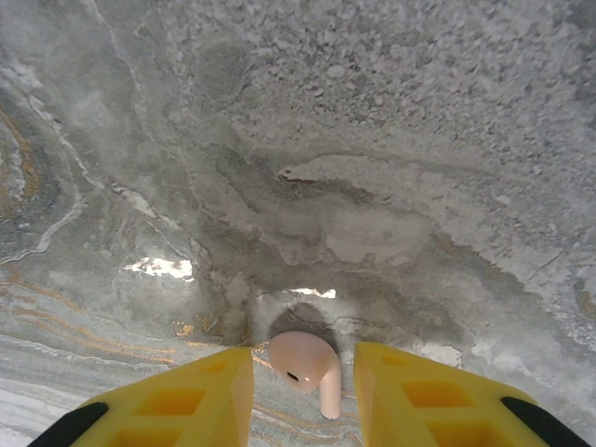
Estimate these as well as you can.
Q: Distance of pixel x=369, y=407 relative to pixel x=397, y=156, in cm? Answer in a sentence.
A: The real-world distance between pixel x=397, y=156 and pixel x=369, y=407 is approximately 5.4 cm.
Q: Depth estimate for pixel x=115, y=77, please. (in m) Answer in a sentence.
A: The range from the camera to pixel x=115, y=77 is 0.074 m.
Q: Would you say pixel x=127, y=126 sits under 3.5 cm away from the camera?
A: no
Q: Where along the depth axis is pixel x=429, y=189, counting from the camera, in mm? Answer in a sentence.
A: The estimated depth of pixel x=429, y=189 from the camera is 83 mm.
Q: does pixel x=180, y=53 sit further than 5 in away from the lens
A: no
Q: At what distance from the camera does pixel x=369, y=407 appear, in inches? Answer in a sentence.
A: From where the picture was taken, pixel x=369, y=407 is about 3.0 in away.
